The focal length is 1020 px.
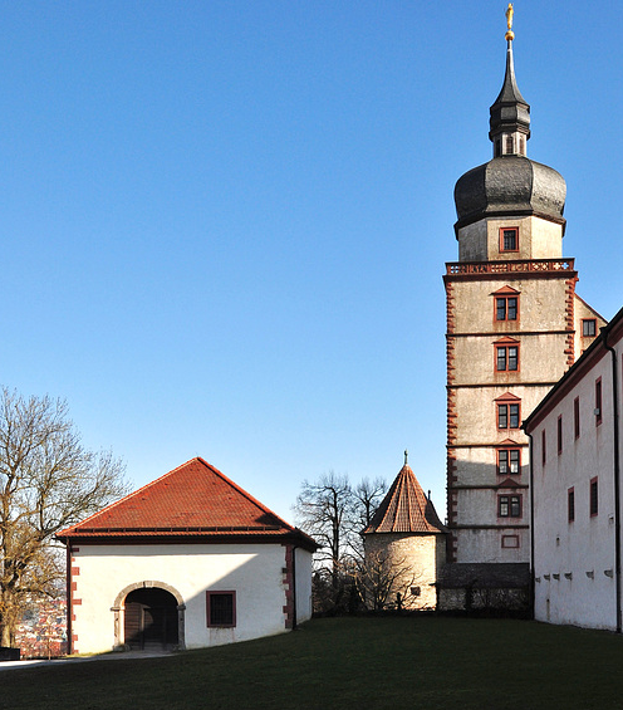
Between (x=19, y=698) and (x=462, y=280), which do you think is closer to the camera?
(x=19, y=698)

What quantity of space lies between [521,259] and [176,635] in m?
26.0

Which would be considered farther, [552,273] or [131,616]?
[552,273]

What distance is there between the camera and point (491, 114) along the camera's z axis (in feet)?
181

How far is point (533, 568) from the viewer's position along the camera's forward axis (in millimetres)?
42737

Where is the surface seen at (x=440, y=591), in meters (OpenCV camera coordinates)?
(5.86, 10.74, 46.59)

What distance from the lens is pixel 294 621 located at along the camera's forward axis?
3444 cm

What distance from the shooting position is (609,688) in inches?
553

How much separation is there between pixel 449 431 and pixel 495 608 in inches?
382

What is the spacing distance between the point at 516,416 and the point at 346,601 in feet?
40.1

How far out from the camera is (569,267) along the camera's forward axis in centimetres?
5020

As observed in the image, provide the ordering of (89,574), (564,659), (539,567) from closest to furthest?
(564,659) → (89,574) → (539,567)

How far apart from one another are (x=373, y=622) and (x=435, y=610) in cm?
935

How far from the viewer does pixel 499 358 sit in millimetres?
49845

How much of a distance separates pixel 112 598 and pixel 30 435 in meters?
16.2

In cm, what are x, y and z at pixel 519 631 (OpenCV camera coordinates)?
(576, 765, 2835)

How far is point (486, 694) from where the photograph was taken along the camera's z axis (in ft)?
46.7

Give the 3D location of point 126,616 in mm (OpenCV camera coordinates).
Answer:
(-6198, 8742, 34461)

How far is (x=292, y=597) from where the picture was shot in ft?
112

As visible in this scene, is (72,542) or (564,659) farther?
(72,542)

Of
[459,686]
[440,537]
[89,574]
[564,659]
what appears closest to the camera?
[459,686]

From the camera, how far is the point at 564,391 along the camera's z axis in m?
33.7

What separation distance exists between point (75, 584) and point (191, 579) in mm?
3859
